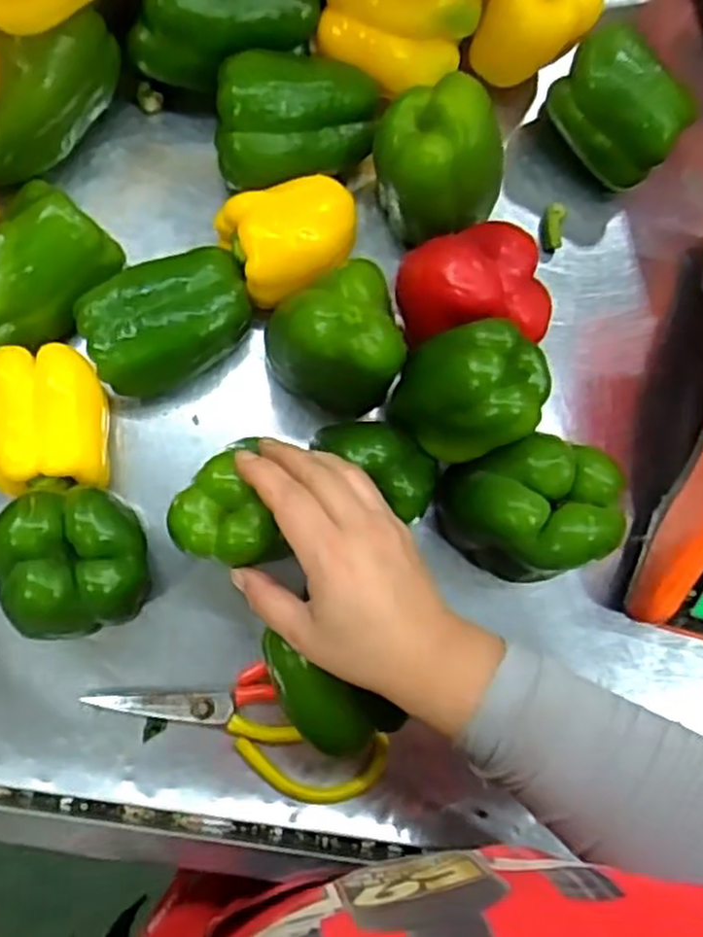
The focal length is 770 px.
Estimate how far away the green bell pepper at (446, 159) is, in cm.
50.3
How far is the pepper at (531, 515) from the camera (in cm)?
48.2
